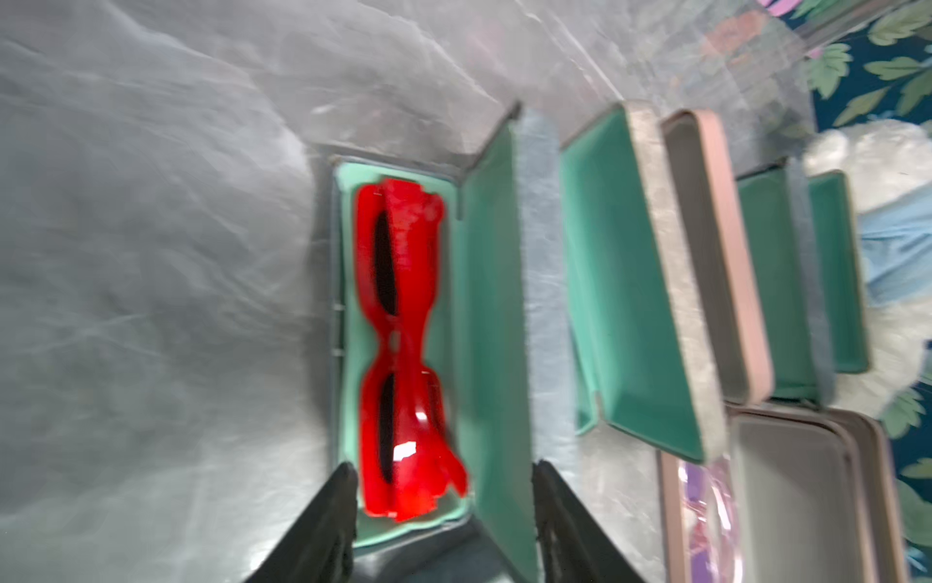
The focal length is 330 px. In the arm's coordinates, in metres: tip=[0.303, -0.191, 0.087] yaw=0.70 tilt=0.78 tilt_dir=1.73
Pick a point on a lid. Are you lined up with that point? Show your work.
Lid: at (645, 359)
Where the gripper would land, going straight down: (399, 435)
Gap right in the picture ≈ 0.115 m
Gap up in the picture ≈ 0.030 m
Picture right, in the arm's axes = (cos(yaw), sin(yaw)) = (cos(0.70), sin(0.70)) = (0.765, 0.644)
Picture up, in the arm's axes = (-sin(yaw), cos(yaw)) = (-0.644, 0.765)
Move = gap right · picture right + gap up · picture up = 0.115 · (0.765, 0.644) + 0.030 · (-0.644, 0.765) = (0.069, 0.097) m
Target = tip + move = (0.303, -0.191) + (0.069, 0.097) = (0.372, -0.094) m
Length of the move = √(0.069² + 0.097²) = 0.119 m
Lined up (within 0.02 m)? 0.119 ≥ 0.02, so no
